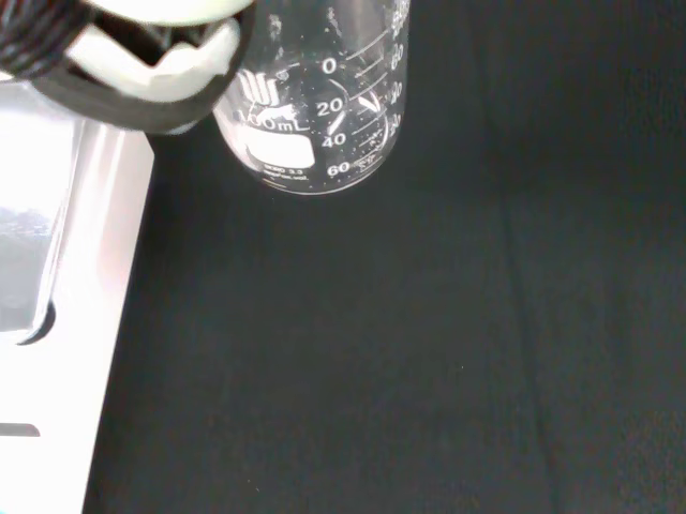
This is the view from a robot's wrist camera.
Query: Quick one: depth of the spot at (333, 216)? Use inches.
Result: 14.8 inches.
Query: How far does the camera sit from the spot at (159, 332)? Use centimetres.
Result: 34.9 centimetres.
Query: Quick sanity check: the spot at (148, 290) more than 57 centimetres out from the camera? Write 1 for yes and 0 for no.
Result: 0
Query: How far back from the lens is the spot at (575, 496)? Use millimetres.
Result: 308 millimetres.
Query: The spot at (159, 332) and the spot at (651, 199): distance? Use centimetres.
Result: 27.7 centimetres.
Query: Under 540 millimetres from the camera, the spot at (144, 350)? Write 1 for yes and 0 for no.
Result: 1
